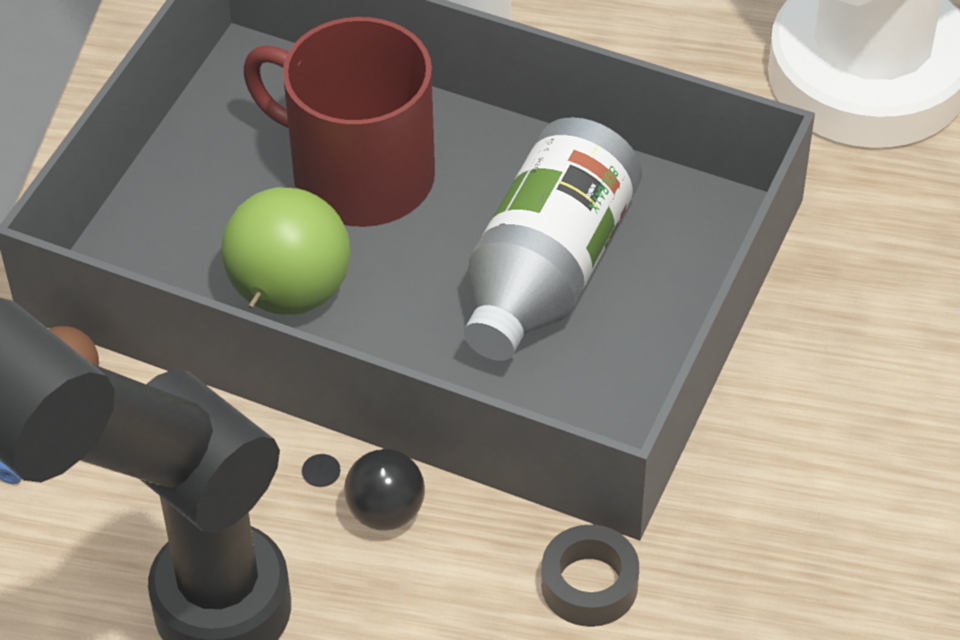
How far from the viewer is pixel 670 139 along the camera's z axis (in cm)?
143.9

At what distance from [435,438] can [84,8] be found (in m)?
1.50

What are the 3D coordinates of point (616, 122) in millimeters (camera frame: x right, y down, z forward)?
(81, -117, 1448)

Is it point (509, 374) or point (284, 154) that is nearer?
point (509, 374)

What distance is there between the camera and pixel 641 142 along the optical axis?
1.45 meters

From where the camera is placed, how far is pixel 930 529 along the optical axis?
1294 millimetres

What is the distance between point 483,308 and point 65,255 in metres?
0.23

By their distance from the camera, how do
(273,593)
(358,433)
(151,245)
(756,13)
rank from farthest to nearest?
(756,13)
(151,245)
(358,433)
(273,593)

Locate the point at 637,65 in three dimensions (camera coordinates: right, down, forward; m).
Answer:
(0.090, -0.146, 1.404)

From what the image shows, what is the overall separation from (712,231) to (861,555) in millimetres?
231

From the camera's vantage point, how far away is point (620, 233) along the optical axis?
4.657 ft

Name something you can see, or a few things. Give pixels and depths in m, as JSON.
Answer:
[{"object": "ball", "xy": [384, 489], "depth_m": 1.266}, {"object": "coin", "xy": [321, 470], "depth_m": 1.319}]

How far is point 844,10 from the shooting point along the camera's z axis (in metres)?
1.42

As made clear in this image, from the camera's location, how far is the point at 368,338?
137.3cm

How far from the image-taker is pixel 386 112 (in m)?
1.46

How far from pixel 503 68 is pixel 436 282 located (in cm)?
14.5

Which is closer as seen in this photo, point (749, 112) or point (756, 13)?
point (749, 112)

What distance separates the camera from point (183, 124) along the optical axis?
4.844 ft
